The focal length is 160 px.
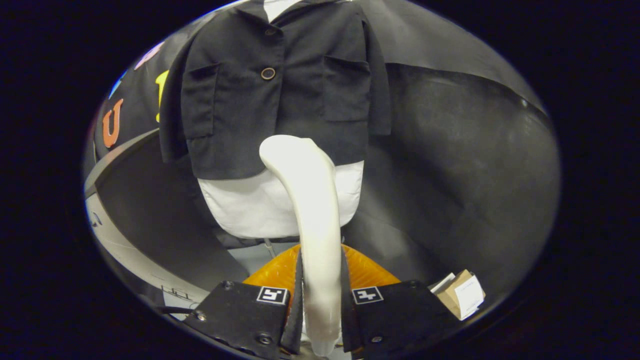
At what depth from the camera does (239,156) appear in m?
0.23

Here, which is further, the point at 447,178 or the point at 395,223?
the point at 395,223

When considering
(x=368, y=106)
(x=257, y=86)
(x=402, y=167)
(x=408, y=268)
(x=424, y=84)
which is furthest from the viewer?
(x=408, y=268)

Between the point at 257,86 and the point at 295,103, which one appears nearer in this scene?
the point at 257,86

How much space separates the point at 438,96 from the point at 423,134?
0.512ft

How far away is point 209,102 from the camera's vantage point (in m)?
0.17

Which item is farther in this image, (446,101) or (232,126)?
(446,101)

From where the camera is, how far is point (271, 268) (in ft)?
0.31

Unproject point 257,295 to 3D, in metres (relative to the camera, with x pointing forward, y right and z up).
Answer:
(0.057, -0.034, -0.067)

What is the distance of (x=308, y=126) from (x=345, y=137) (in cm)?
7.3

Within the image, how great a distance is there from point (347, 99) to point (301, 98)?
0.08 meters

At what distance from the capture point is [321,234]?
115 millimetres

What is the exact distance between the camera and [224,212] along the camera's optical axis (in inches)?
10.52

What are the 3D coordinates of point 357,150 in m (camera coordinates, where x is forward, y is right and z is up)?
(0.310, 0.066, 0.072)

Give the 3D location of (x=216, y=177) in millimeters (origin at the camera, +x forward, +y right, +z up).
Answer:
(229, -184, 10)

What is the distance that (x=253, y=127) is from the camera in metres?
0.22

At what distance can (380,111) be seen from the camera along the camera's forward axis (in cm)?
30.6

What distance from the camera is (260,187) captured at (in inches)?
10.92

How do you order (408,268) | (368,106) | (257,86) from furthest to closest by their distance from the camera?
(408,268), (368,106), (257,86)

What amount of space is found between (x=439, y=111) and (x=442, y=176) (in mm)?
229

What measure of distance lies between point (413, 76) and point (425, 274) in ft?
3.20

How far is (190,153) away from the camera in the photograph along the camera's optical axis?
0.646 feet

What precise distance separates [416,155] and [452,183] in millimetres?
164
